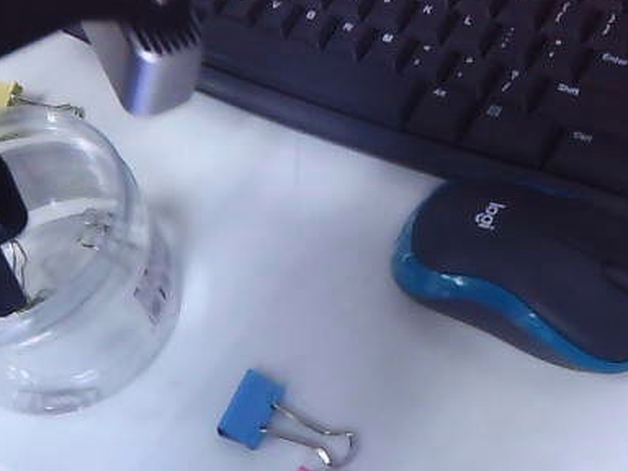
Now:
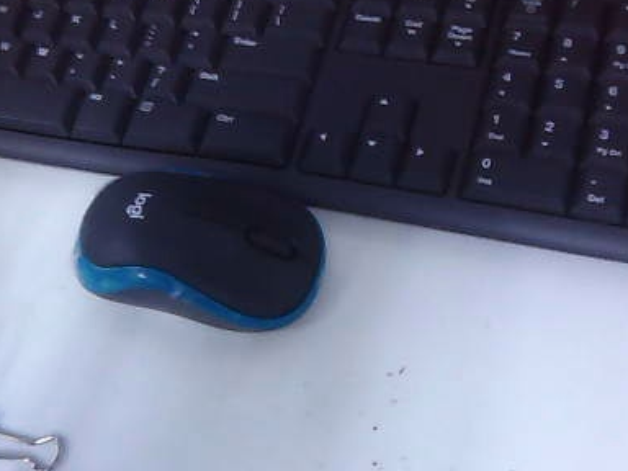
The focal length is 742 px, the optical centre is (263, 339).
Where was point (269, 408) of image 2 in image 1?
[585, 456]
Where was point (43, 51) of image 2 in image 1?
[387, 37]
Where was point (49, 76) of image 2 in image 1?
[390, 64]
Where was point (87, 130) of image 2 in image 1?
[424, 125]
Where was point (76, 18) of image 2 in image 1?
[427, 8]
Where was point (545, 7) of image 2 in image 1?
out of view
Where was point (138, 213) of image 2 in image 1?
[488, 223]
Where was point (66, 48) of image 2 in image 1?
[412, 37]
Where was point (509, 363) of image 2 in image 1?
out of view
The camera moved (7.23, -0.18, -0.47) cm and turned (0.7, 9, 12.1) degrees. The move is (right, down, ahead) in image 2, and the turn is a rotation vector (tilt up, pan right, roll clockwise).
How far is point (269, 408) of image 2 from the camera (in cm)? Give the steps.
Match in image 1: (585, 456)
Lens distortion: small
Without the rotation = (585, 456) rotated by (-0.7, -9, -12.1) degrees = (472, 404)
Shift in x = 472 - 269 = 203 px
Pixels from centre = 472 - 263 = 209 px
Depth = (focal length * move right - pixels from centre * move ahead) / shift = (742 * 7.23 - 209 * (-0.47)) / 203 = (5364.66 - (-98.23)) / 203 = 5462.89 / 203 = 26.9 cm
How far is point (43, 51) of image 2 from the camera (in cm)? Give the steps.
Match in image 1: (387, 37)
Lens distortion: small
Without the rotation = (387, 37) rotated by (-0.7, -9, -12.1) degrees = (206, 43)
Shift in x = 206 - 43 = 163 px
Pixels from centre = 206 - 263 = -57 px
Depth = (focal length * move right - pixels from centre * move ahead) / shift = (742 * 7.23 - (-57) * (-0.47)) / 163 = (5364.66 - 26.79) / 163 = 5337.87 / 163 = 32.7 cm
